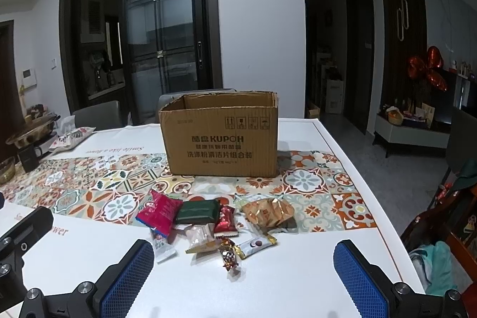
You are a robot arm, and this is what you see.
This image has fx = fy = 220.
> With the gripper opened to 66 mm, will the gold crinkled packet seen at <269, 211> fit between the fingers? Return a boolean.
true
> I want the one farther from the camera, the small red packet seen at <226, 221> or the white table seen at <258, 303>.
the small red packet
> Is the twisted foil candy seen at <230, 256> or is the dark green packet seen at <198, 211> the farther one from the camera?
the dark green packet
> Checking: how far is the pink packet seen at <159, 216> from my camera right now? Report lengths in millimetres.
approx. 306 mm
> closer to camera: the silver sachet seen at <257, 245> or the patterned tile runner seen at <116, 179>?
the silver sachet
